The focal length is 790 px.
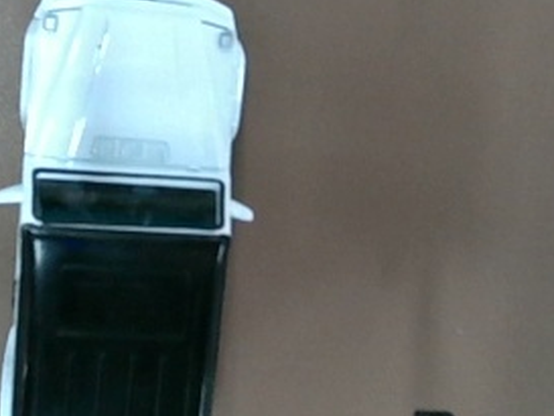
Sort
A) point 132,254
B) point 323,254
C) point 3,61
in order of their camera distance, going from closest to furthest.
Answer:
1. point 132,254
2. point 3,61
3. point 323,254

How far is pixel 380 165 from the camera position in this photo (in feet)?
0.726

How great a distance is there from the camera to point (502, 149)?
22.8 centimetres

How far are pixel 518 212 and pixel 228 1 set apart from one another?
0.344 ft

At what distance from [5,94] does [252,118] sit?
0.065 meters

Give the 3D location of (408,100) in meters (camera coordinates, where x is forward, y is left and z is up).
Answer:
(0.218, -0.036, 0.030)

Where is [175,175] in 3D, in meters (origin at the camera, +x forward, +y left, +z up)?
(0.174, 0.023, 0.007)

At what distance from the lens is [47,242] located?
16.1 centimetres

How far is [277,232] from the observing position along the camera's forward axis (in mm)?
220

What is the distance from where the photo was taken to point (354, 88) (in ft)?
0.703

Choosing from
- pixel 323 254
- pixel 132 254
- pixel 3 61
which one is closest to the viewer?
pixel 132 254

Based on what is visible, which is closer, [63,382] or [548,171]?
[63,382]

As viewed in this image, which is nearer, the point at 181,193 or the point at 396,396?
the point at 181,193

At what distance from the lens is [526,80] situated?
0.735ft

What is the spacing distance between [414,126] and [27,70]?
10.7 centimetres

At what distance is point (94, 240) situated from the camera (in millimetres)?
164

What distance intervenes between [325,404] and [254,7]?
0.384 ft

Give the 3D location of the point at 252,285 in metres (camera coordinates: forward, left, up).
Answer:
(0.222, 0.007, -0.021)

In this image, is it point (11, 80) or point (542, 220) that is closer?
point (11, 80)

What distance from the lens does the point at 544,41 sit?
222mm

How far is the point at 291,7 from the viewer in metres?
0.205

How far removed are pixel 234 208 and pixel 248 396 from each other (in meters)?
0.057
